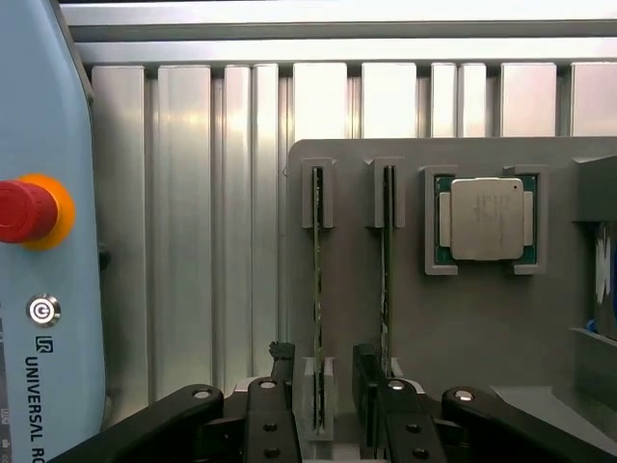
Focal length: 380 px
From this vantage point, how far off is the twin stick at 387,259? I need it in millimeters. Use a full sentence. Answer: The twin stick at 387,259 lies at roughly 195 mm from the camera.
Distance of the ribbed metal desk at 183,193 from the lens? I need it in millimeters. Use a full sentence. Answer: The depth of the ribbed metal desk at 183,193 is 221 mm.
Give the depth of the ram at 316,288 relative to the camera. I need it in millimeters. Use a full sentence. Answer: From the lens, the ram at 316,288 is about 197 mm away.
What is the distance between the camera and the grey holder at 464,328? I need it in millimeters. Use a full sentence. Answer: The scene depth at the grey holder at 464,328 is 214 mm.
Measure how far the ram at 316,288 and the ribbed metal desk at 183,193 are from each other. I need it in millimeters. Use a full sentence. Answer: Between the ram at 316,288 and the ribbed metal desk at 183,193, the distance is 96 mm.
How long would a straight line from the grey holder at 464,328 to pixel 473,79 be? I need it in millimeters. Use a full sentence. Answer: The straight-line distance between the grey holder at 464,328 and pixel 473,79 is 143 mm.
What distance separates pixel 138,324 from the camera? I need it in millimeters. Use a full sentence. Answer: From the look of it, pixel 138,324 is 223 mm from the camera.
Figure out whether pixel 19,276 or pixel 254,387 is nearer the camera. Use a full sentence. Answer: The nearer to the camera, of pixel 254,387 and pixel 19,276, is pixel 254,387.
